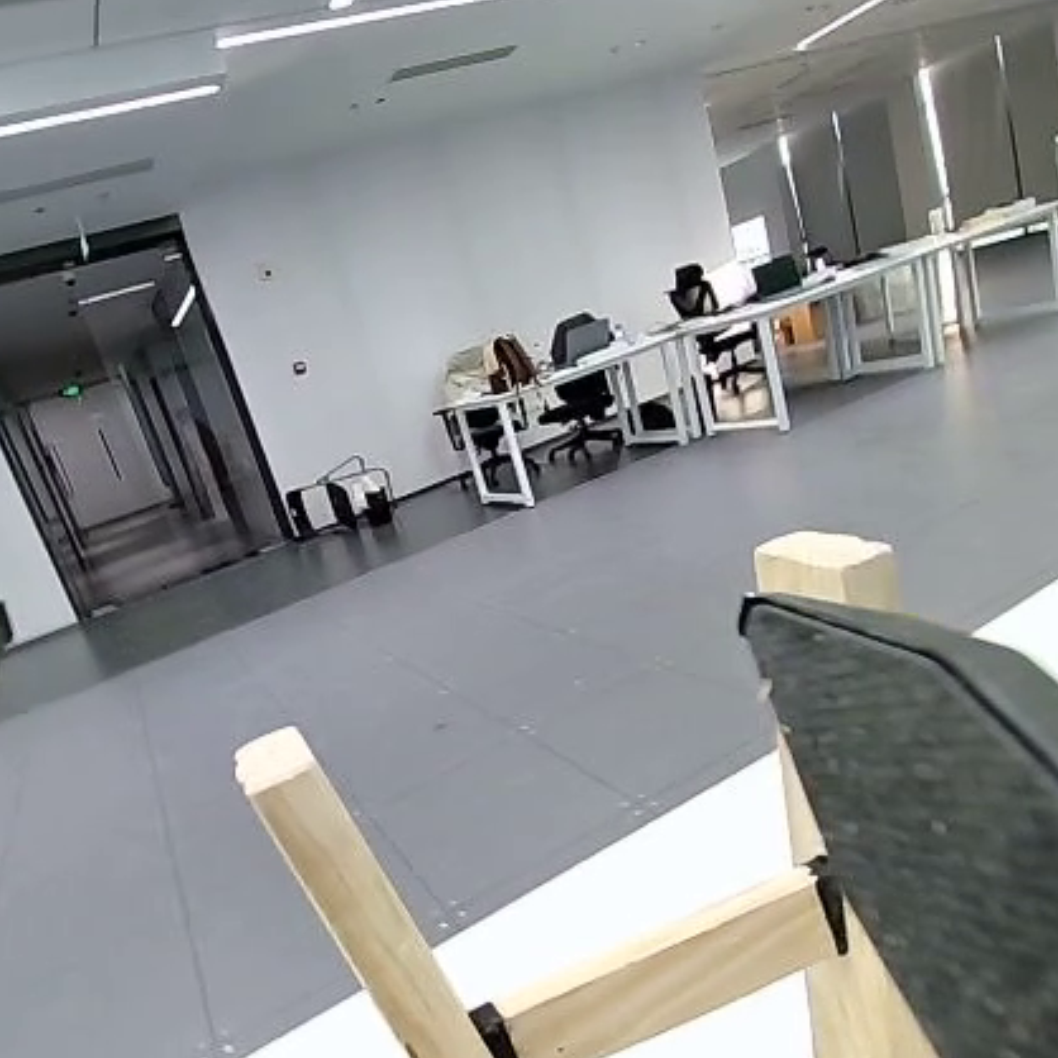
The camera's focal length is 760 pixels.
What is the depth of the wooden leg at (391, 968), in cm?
15.4
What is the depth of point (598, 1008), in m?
0.204
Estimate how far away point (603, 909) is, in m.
0.459
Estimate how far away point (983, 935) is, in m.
0.058
